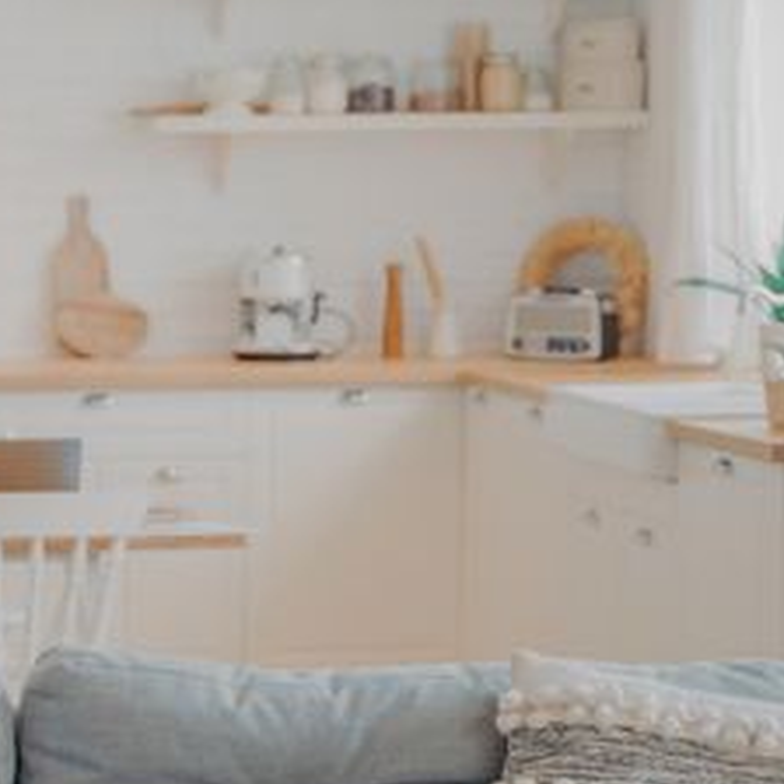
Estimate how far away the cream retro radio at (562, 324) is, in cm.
743.8
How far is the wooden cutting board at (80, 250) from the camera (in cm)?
773.0
